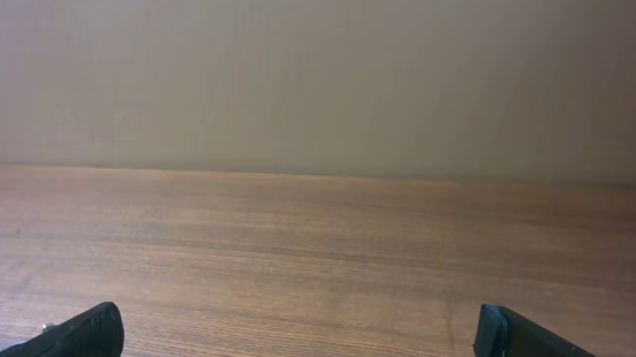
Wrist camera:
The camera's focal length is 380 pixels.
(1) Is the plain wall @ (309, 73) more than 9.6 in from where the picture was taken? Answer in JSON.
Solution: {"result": true}
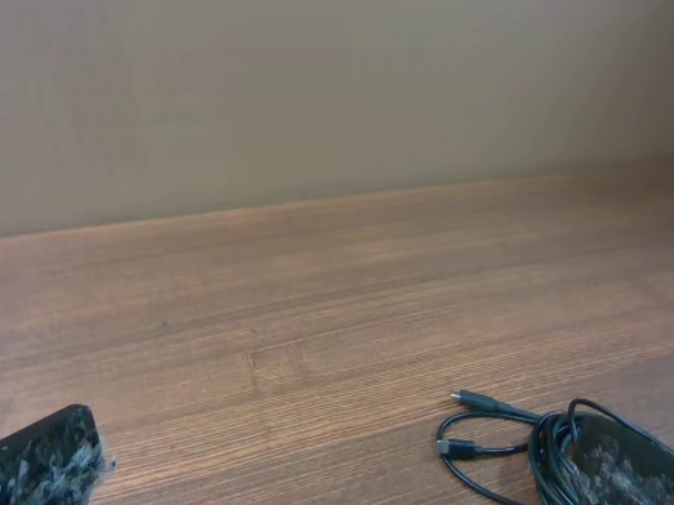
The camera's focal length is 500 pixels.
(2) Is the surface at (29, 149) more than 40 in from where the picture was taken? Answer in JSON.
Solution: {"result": false}
